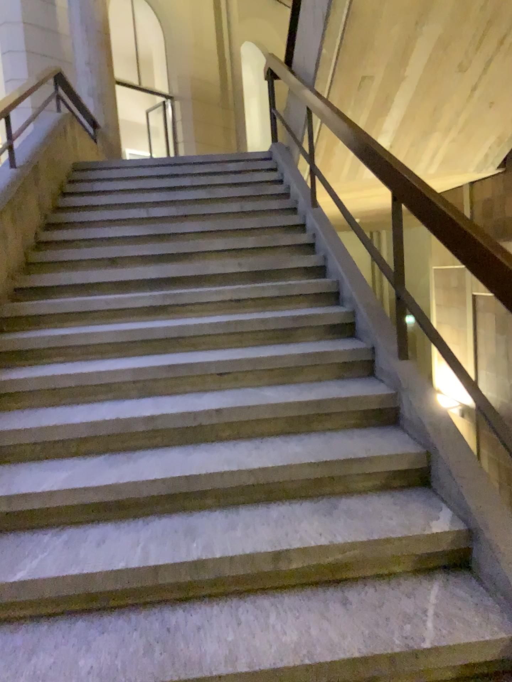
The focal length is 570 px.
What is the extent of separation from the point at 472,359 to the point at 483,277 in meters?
0.32

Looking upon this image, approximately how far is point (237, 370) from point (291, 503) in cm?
84

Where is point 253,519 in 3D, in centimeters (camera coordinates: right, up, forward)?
(-1, -64, 197)

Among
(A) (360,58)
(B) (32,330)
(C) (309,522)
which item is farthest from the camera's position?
(A) (360,58)

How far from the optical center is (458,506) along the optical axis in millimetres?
1923

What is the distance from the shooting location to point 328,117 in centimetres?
309

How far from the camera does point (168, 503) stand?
6.96ft

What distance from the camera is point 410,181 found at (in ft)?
7.29

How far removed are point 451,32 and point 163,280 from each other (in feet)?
9.45

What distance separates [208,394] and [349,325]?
97 centimetres

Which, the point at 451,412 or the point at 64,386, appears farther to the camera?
the point at 64,386

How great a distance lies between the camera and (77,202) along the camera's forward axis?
183 inches

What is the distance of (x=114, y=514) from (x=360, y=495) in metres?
0.90

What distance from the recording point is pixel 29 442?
232 cm

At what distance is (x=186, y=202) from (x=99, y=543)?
3.30m

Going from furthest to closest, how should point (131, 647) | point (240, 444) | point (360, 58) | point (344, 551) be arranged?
1. point (360, 58)
2. point (240, 444)
3. point (344, 551)
4. point (131, 647)

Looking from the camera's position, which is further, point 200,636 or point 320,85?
point 320,85

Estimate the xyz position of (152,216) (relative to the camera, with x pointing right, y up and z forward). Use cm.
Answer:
(-79, 91, 440)

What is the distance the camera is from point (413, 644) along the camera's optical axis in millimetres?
1521

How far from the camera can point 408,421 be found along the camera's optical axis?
7.82ft

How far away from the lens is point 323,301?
10.8 ft

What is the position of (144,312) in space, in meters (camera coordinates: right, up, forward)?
(-0.63, 0.12, 3.23)

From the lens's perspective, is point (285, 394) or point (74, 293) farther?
point (74, 293)
